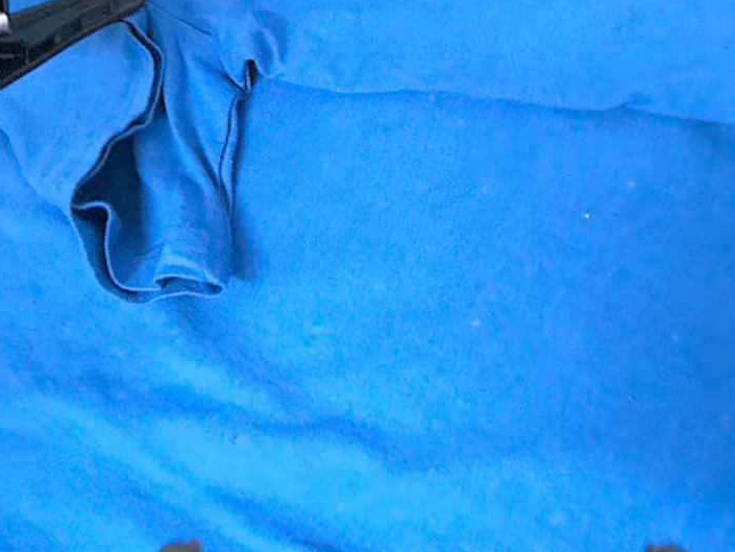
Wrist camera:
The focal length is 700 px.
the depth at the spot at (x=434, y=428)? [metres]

The camera is 0.22 m from the spot at (x=434, y=428).

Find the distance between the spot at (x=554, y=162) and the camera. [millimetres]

It's about 220 mm away.

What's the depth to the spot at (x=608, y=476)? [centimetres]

It's roughly 20 cm from the lens.

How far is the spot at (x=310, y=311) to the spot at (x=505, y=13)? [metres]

approx 0.12 m

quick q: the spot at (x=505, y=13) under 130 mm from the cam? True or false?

False.

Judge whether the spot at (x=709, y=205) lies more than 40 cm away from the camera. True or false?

False.

